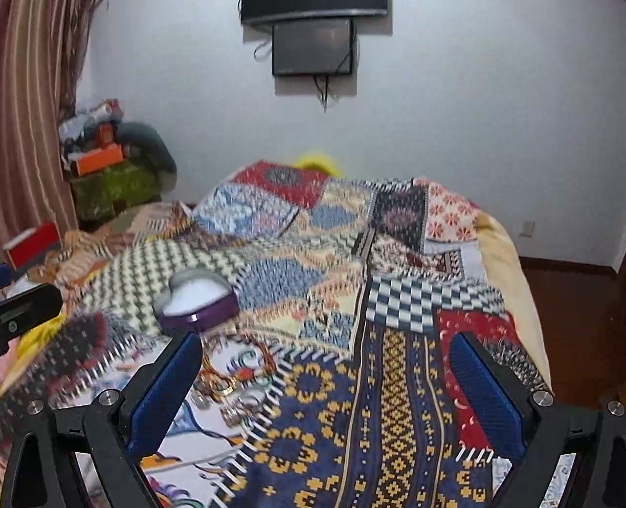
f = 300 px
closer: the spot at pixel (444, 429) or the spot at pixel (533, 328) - the spot at pixel (444, 429)
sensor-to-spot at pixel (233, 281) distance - 40 cm
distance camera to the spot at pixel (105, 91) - 153 cm
